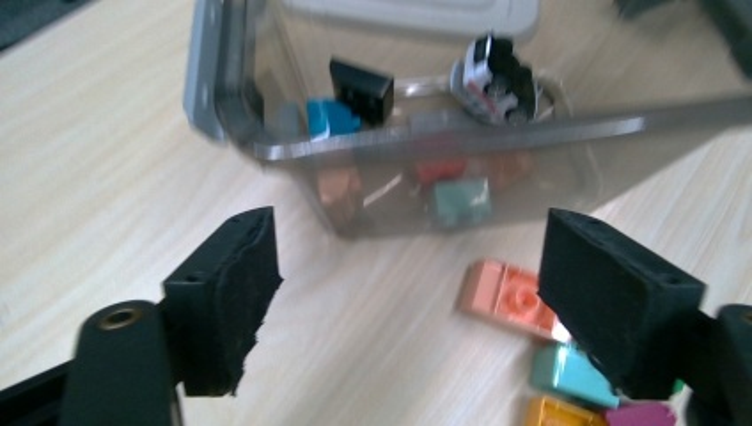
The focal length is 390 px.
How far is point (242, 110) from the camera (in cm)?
13.9
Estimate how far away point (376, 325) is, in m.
0.232
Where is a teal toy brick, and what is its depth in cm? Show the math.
Position in the image: (460, 196)
Edge pixels: (433, 205), (489, 200)
Span in the image = √((489 − 433)² + (205 − 200)²) = 56 px
Physical span ≈ 3.1 cm
Distance = focal length × physical span / span in the image = 390 × 3.1 / 56 = 21.6 cm
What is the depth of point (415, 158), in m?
0.131
